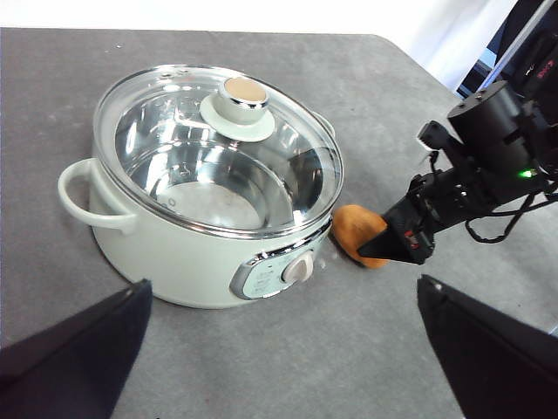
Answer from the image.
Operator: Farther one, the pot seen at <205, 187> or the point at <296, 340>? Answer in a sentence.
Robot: The pot seen at <205, 187> is further away.
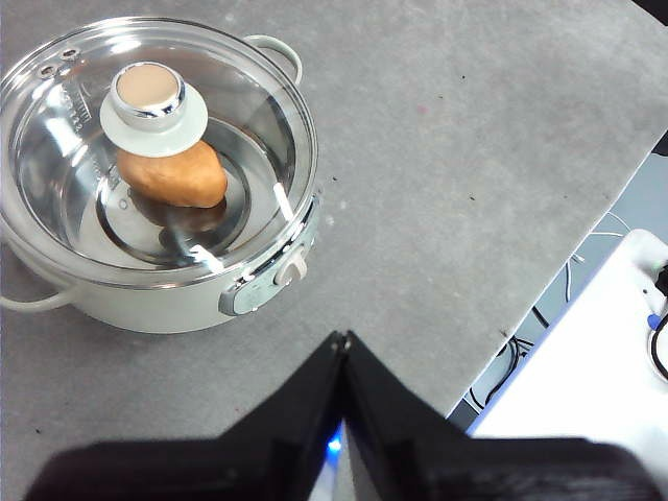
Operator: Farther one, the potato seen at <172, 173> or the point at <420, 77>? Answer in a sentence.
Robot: The point at <420, 77> is further away.
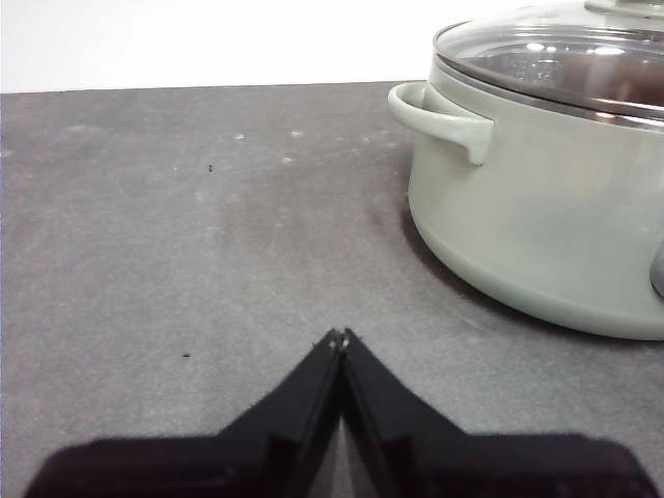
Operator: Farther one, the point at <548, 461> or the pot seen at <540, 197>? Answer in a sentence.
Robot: The pot seen at <540, 197> is further away.
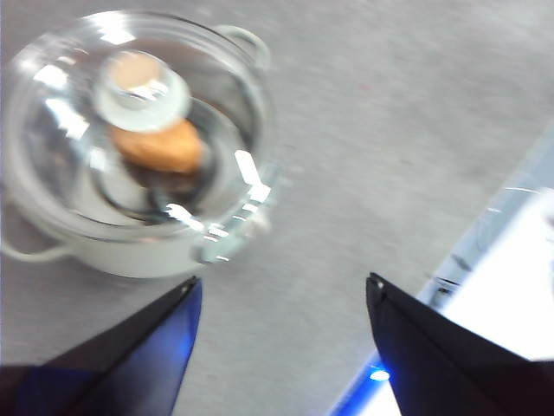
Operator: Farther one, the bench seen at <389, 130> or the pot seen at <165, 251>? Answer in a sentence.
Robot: The bench is further away.
